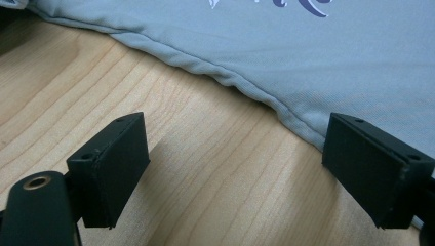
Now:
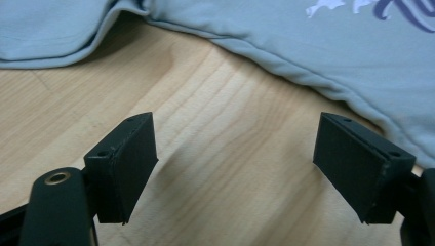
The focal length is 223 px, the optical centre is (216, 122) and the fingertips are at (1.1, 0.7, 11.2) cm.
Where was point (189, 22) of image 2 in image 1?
[85, 16]
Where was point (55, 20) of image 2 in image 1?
out of view
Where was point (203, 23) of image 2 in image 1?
[98, 17]
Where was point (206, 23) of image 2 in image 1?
[101, 17]
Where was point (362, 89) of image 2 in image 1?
[248, 73]
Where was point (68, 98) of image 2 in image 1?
out of view
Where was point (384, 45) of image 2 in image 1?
[280, 30]
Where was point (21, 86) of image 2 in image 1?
out of view
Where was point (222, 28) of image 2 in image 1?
[118, 22]
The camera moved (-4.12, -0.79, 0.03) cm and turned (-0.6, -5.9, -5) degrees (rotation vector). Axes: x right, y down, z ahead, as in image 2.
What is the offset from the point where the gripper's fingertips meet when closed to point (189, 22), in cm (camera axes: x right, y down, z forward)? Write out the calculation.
Same point in image 1: (85, 16)
Lens distortion: small
With the camera's turn undone = (85, 16) rotated by (0.6, 5.9, 5) degrees = (123, 9)
Parallax in x = 123 − 189 = -66 px
Pixels from centre = 123 − 216 = -93 px
Depth = (focal length × move right − pixels from centre × move ahead) ÷ parallax = (223 × (-4.12) − (-93) × 0.03) ÷ (-66) = (-918.76 − (-2.79)) ÷ (-66) = -915.97 ÷ (-66) = 13.9 cm
Right of the camera = (x − centre x) × depth ÷ focal length = (189 − 216) × 13.9 ÷ 223 = -1.7 cm
Down from the camera = (y − centre y) × depth ÷ focal length = (22 − 122) × 13.9 ÷ 223 = -6.2 cm
Offset = (right, down, depth) − fingertips = (-1.7, -6.2, 13.9) − (1.1, 0.7, 11.2) = (-2.8, -6.9, 2.7) cm
Between the fingers? no
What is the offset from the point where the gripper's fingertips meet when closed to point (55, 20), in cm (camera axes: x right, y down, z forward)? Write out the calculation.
Same point in image 1: out of view, so can't triangulate
Depth by eye ≈ 15.5 cm
Right of the camera ≈ -11.4 cm
Down from the camera ≈ -7.2 cm
Offset = (right, down, depth) − fingertips = (-11.4, -7.2, 15.5) − (1.1, 0.7, 11.2) = (-12.5, -7.9, 4.3) cm
Between the fingers? no
